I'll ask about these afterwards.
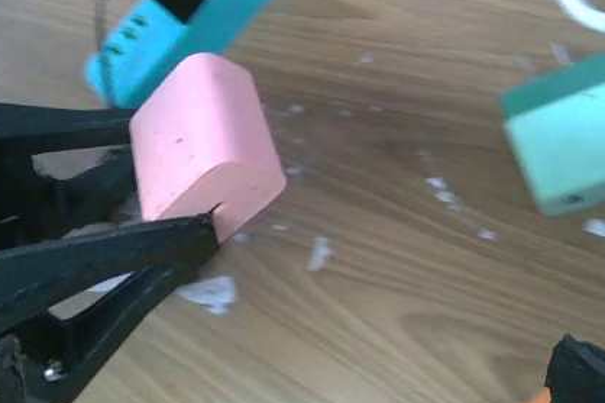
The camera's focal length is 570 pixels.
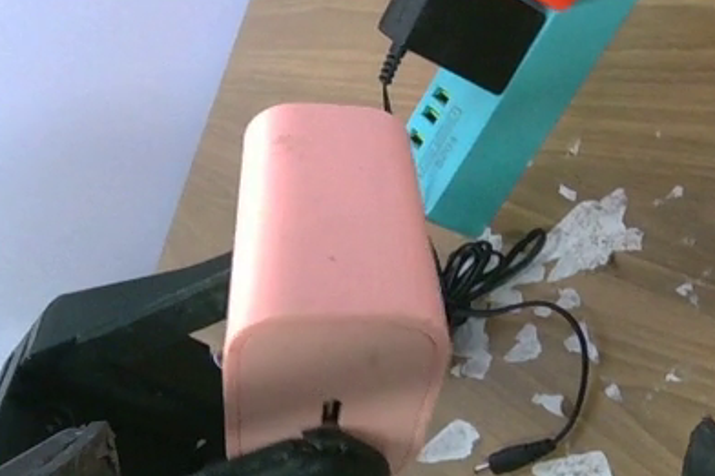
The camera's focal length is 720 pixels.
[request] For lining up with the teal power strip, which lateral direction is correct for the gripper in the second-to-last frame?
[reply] Left.
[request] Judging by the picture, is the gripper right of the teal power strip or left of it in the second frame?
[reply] Left.
